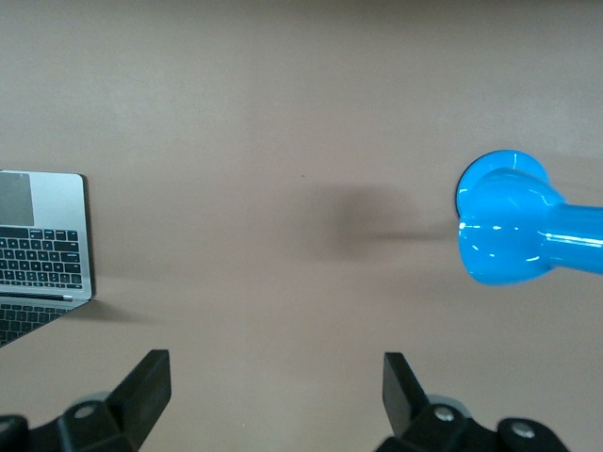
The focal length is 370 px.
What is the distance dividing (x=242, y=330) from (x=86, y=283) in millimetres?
274

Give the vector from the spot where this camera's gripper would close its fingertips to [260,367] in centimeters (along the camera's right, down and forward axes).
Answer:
(-6.5, 18.7, 47.6)

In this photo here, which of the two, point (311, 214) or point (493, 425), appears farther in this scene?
point (493, 425)

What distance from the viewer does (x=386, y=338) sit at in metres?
0.624

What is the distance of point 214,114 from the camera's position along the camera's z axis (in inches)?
21.88

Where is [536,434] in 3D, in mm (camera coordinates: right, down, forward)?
(59, 53, 92)

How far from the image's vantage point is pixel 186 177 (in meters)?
0.576

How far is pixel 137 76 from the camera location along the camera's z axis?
547 mm

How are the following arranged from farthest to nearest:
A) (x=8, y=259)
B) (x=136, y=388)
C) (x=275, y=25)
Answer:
(x=8, y=259) > (x=275, y=25) > (x=136, y=388)

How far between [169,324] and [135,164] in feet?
0.901

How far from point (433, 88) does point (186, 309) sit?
53.3 cm

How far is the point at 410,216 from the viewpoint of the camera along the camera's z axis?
0.582 metres

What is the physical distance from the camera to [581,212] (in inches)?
11.45

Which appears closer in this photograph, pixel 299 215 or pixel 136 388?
pixel 136 388

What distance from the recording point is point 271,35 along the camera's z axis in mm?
532

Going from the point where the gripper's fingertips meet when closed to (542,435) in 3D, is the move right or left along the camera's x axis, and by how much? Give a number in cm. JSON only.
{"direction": "right", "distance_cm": 7.2}

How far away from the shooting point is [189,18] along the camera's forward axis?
1.738 feet

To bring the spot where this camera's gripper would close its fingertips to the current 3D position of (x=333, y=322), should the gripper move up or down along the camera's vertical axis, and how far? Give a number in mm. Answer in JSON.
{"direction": "down", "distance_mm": 102}

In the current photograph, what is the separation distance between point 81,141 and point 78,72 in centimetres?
10.3

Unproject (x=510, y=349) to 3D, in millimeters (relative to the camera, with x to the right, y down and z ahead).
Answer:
(356, 211, 624)

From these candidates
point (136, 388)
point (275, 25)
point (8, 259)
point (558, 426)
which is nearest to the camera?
point (136, 388)

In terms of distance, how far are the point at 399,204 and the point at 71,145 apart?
0.526 meters

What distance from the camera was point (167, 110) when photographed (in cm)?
55.6

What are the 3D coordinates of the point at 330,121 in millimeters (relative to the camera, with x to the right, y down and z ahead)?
(40, -161, 555)

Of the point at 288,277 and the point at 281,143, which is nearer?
the point at 281,143

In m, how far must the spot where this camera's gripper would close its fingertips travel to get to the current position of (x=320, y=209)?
0.429

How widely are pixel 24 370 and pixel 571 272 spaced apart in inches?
37.95
